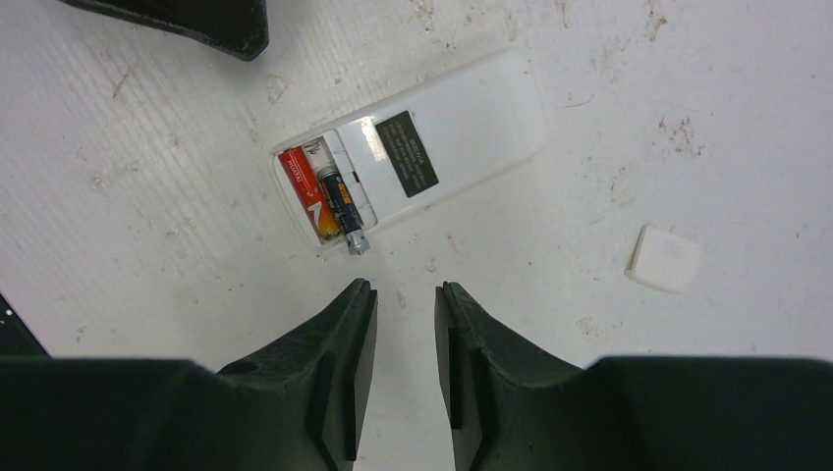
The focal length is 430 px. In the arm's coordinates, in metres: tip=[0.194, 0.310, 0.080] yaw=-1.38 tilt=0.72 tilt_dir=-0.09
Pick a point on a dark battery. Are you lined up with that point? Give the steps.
Dark battery: at (334, 186)
Where the gripper would land if lowered vertically: (373, 244)
Error right in the image ≈ -0.020 m
Error up in the image ≈ 0.031 m
Image right, in the arm's axes = (cos(yaw), sin(yaw)) = (cos(-1.38), sin(-1.38)) = (0.190, -0.982)
Image up, in the arm's axes = (-sin(yaw), cos(yaw)) = (0.982, 0.190)
Move = error right × image right + error up × image up = -0.020 × (0.190, -0.982) + 0.031 × (0.982, 0.190) = (0.027, 0.026) m
New position = tip + move = (0.194, 0.310) + (0.027, 0.026) = (0.221, 0.336) m
Length of the move = √(0.027² + 0.026²) = 0.037 m
Lined up (within 0.02 m)? 0.037 ≥ 0.02, so no
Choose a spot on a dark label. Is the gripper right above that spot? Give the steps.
Dark label: at (397, 131)
Where the gripper would land if lowered vertically: (373, 244)
Error right in the image ≈ 0.009 m
Error up in the image ≈ 0.056 m
Image right, in the arm's axes = (cos(yaw), sin(yaw)) = (cos(-1.38), sin(-1.38)) = (0.190, -0.982)
Image up, in the arm's axes = (-sin(yaw), cos(yaw)) = (0.982, 0.190)
Move = error right × image right + error up × image up = 0.009 × (0.190, -0.982) + 0.056 × (0.982, 0.190) = (0.057, 0.002) m
New position = tip + move = (0.194, 0.310) + (0.057, 0.002) = (0.251, 0.312) m
Length of the move = √(0.057² + 0.002²) = 0.057 m
Lined up (within 0.02 m)? 0.057 ≥ 0.02, so no
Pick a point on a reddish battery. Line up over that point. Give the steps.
Reddish battery: at (293, 159)
Where the gripper would land if lowered vertically: (373, 244)
Error right in the image ≈ -0.037 m
Error up in the image ≈ 0.044 m
Image right, in the arm's axes = (cos(yaw), sin(yaw)) = (cos(-1.38), sin(-1.38)) = (0.190, -0.982)
Image up, in the arm's axes = (-sin(yaw), cos(yaw)) = (0.982, 0.190)
Move = error right × image right + error up × image up = -0.037 × (0.190, -0.982) + 0.044 × (0.982, 0.190) = (0.036, 0.045) m
New position = tip + move = (0.194, 0.310) + (0.036, 0.045) = (0.230, 0.355) m
Length of the move = √(0.036² + 0.045²) = 0.058 m
Lined up before the move (within 0.02 m)? 0.058 ≥ 0.02, so no
